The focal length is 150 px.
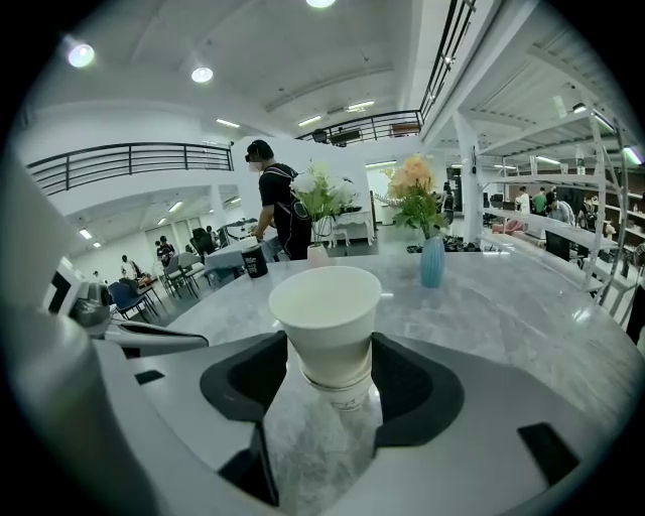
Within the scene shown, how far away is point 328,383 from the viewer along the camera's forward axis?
9.7 centimetres

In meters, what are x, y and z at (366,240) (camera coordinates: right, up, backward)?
(0.965, 0.466, -3.547)

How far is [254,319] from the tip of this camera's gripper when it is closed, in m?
0.283

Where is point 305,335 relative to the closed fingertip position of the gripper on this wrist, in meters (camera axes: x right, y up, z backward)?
(-0.003, 0.016, 0.036)

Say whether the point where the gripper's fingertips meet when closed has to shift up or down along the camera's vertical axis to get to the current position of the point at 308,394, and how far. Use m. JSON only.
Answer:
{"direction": "down", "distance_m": 0.120}

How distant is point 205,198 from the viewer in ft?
12.773

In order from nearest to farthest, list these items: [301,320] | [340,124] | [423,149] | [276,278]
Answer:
1. [301,320]
2. [276,278]
3. [423,149]
4. [340,124]

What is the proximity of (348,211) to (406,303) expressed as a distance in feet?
10.148

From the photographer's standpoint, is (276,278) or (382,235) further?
(382,235)

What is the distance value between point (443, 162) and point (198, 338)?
617.7cm

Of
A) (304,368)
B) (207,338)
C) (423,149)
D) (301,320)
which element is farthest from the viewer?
(423,149)

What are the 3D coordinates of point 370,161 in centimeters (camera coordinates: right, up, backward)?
(138.2, 305.5, -415.9)

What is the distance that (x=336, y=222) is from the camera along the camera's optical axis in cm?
321.4

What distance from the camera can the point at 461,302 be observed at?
24.5 cm

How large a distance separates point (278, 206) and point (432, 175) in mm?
1073

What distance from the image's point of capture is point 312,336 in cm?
7.0

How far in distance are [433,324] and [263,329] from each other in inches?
12.94

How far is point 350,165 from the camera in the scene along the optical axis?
311.2 cm

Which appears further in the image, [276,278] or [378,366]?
[276,278]

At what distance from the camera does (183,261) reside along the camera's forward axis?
2.178 meters

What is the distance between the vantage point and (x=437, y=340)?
19.1 cm

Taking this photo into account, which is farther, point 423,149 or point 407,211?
point 423,149

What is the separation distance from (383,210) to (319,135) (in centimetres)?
331.0

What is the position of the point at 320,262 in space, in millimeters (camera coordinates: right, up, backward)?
(-11, -6, -348)

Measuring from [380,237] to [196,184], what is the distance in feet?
16.191

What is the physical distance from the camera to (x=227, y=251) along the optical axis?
51.56 inches

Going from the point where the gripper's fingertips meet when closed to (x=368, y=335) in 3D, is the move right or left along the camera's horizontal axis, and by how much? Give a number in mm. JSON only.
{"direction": "right", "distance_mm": 32}
